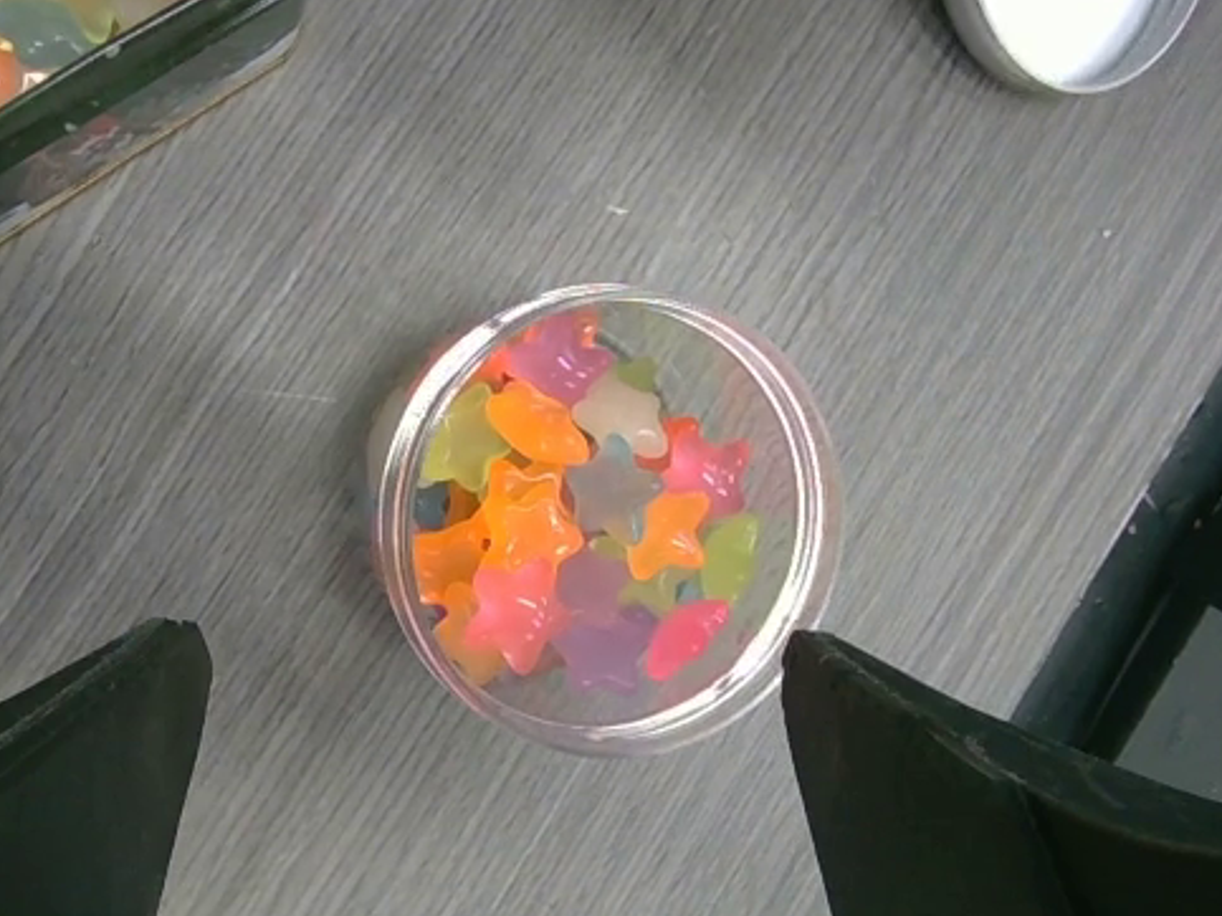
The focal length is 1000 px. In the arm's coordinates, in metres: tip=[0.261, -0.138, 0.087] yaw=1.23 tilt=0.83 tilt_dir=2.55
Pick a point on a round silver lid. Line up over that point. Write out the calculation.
Round silver lid: at (1063, 1)
Where the gripper would land: (442, 606)
Error right in the picture: about 0.172 m
Error up in the picture: about 0.144 m
Picture right, in the arm's axes = (cos(yaw), sin(yaw)) = (cos(1.23), sin(1.23)) = (0.334, 0.942)
Picture up, in the arm's axes = (-sin(yaw), cos(yaw)) = (-0.942, 0.334)
Move = error right * picture right + error up * picture up = 0.172 * (0.334, 0.942) + 0.144 * (-0.942, 0.334) = (-0.078, 0.210) m
Target = tip + move = (0.261, -0.138) + (-0.078, 0.210) = (0.183, 0.072) m
Length of the move = sqrt((-0.078)^2 + 0.210^2) = 0.224 m
Lined up before moving (within 0.02 m)? 0.224 >= 0.02, so no
